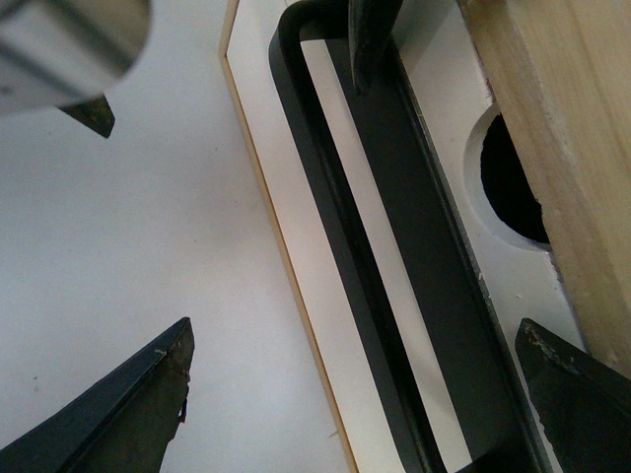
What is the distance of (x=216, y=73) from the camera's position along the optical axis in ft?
0.972

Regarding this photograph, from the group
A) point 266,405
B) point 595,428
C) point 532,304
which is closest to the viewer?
point 595,428

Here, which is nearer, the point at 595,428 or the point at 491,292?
the point at 595,428

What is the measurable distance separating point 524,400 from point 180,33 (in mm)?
314

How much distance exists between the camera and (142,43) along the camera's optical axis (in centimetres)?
7.3

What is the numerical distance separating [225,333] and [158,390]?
18.3 cm

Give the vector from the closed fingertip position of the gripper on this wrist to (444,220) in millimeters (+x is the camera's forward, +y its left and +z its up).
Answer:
(22, -32, 29)

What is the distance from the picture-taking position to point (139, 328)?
24.0cm

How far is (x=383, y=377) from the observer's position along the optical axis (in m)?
0.115

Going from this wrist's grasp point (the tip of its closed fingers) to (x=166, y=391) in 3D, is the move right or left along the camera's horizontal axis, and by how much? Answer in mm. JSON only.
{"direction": "left", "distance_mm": 40}

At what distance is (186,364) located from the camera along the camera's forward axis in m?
0.095

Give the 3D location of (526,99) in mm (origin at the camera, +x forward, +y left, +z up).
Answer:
(97, -52, 35)

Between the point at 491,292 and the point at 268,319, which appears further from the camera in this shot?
the point at 268,319

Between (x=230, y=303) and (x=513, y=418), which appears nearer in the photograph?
(x=513, y=418)

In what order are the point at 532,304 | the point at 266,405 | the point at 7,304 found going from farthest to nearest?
the point at 266,405 > the point at 7,304 > the point at 532,304

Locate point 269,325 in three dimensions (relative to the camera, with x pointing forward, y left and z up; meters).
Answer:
(0.271, 0.032, -0.058)

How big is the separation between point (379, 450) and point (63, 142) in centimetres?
26.8

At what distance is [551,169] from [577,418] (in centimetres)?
5.7

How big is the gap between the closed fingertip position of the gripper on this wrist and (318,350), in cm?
17.4

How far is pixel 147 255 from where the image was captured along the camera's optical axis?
25.1 cm

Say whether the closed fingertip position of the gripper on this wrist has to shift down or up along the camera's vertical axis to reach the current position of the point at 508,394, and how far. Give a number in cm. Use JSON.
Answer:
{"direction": "down", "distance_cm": 2.2}

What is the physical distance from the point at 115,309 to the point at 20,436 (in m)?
0.078

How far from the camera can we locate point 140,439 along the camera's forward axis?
75mm

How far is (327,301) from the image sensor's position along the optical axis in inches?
9.15

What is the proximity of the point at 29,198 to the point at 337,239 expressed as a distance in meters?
0.212

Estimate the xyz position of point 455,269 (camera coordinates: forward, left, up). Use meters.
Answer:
(0.122, -0.044, -0.009)

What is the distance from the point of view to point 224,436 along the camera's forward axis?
245mm
